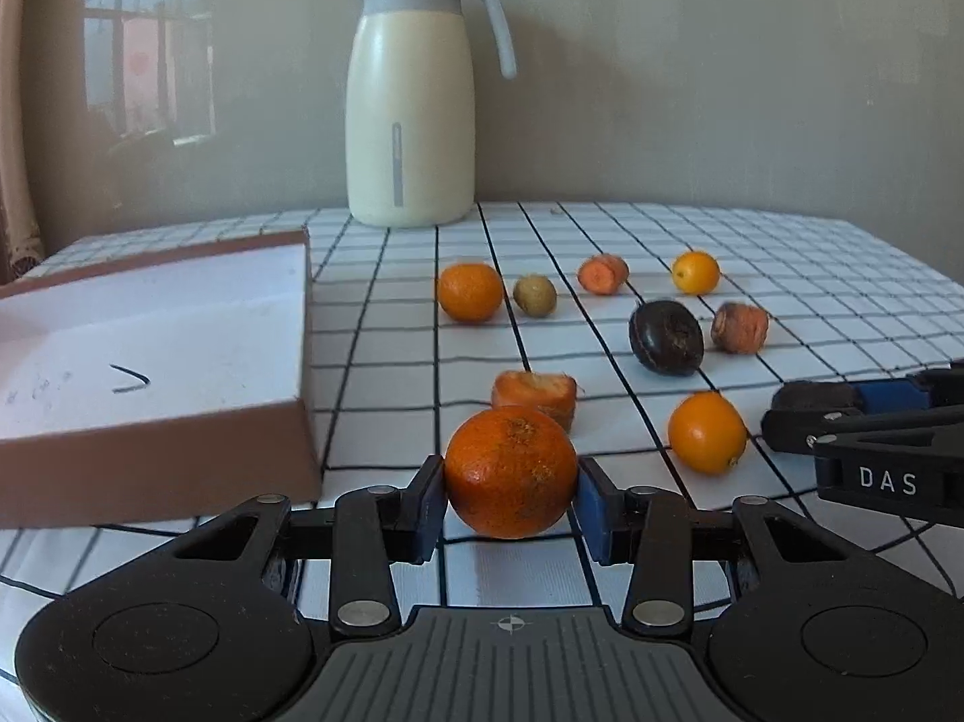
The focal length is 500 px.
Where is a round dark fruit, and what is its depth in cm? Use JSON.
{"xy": [667, 337], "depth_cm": 24.3}
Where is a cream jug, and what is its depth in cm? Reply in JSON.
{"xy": [412, 105], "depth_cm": 41.3}
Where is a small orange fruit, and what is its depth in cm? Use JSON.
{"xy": [708, 431], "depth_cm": 18.0}
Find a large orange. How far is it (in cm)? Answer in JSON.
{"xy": [510, 472], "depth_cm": 12.0}
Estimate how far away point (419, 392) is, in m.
0.238
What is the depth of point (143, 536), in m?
0.142
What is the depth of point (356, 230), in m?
0.470
